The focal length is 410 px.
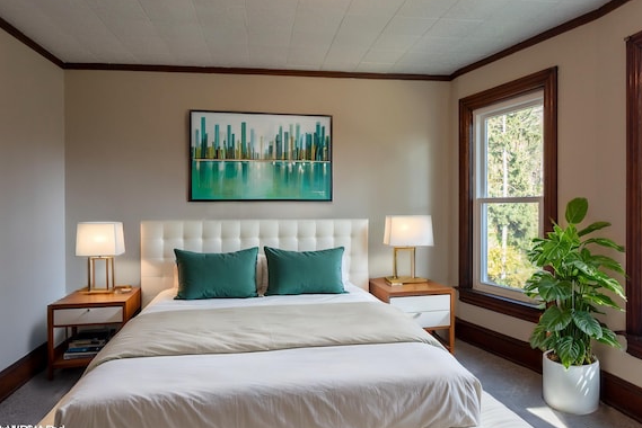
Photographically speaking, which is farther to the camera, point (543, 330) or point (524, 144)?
point (524, 144)

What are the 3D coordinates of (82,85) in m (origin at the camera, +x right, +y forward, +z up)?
(-2.15, 3.73, 1.17)

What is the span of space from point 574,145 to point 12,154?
4.08m

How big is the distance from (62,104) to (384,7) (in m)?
2.92

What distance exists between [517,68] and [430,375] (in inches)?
110

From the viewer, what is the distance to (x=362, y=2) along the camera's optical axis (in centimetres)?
261

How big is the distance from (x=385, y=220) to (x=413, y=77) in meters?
1.47

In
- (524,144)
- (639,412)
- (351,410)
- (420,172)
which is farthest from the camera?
(420,172)

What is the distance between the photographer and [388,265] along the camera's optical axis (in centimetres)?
415

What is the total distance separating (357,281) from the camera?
3.95 meters

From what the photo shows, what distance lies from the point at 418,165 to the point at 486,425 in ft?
8.81

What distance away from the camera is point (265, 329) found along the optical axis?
227 centimetres

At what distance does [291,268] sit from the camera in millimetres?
3360

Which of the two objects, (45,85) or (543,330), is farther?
(45,85)

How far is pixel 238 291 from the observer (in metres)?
3.24

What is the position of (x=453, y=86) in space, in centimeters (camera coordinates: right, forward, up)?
(134, 417, 130)

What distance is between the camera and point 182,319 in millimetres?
2465

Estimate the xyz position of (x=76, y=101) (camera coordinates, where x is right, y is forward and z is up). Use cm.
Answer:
(-221, 372, 101)

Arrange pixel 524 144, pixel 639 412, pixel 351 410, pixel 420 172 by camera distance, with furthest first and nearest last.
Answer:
1. pixel 420 172
2. pixel 524 144
3. pixel 639 412
4. pixel 351 410

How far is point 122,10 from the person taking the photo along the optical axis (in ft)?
8.84

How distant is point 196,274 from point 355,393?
1.92m

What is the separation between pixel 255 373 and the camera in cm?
175

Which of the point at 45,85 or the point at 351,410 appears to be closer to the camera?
the point at 351,410
